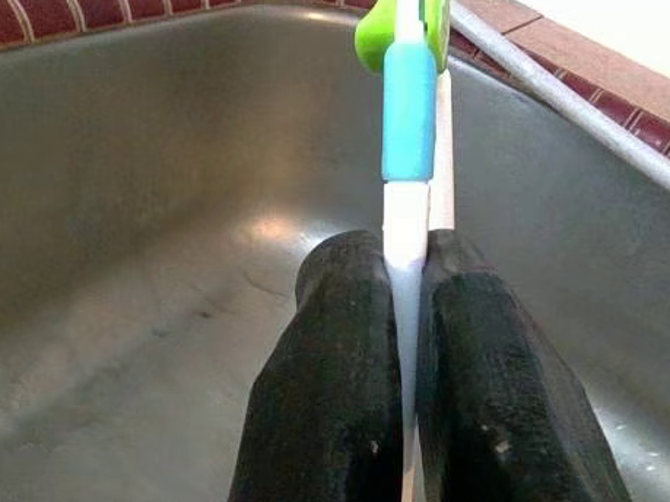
The distance separating the white utensil at (407, 97) and the spot at (618, 142) is roughly 181 mm.
Of the white utensil at (407, 97) and the spot at (669, 22), the shallower in depth is the white utensil at (407, 97).
The straight-line distance between the spot at (253, 419) and the spot at (669, 22) is 309 mm.
